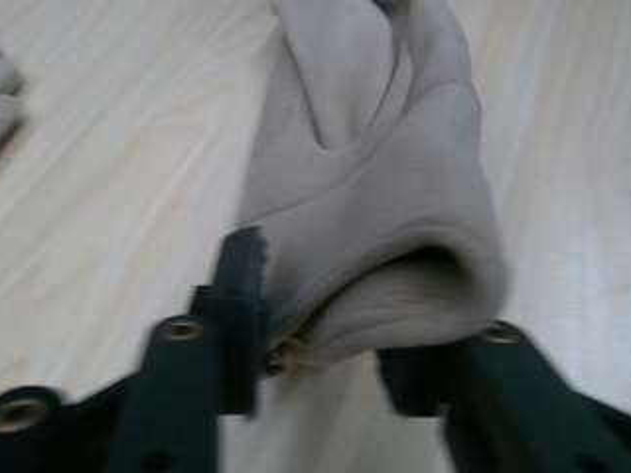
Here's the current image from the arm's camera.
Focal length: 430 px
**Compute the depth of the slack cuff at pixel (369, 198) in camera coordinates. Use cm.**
about 8.7 cm

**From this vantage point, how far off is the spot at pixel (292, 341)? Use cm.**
about 9.6 cm

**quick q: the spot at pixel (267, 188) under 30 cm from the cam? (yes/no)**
yes

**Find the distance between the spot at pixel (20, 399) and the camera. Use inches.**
about 2.2 in

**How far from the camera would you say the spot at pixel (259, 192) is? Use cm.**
about 16.2 cm

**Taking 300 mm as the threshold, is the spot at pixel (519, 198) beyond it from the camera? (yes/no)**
no

